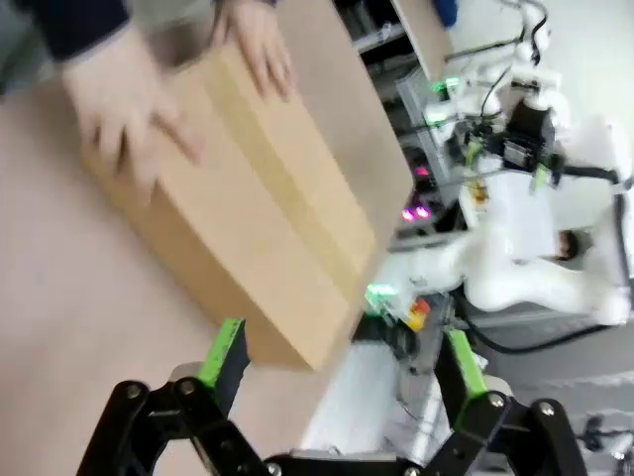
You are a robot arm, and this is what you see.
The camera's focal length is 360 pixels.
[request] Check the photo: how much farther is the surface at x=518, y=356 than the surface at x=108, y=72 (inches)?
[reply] 94.0
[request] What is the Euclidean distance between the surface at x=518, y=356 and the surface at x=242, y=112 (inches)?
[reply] 120.8
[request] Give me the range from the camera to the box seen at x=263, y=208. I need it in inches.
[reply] 15.1
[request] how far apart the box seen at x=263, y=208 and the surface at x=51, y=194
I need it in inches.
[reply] 9.0
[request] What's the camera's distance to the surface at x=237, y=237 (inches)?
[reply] 13.7
